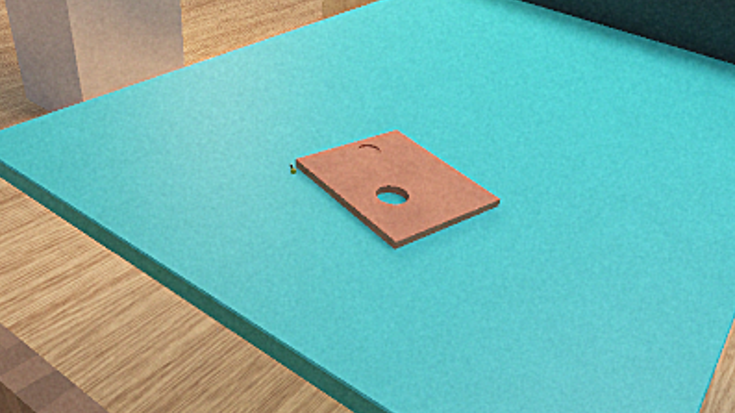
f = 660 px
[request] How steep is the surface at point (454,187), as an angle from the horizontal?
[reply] 0°.
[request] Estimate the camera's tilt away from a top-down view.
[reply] 56°.
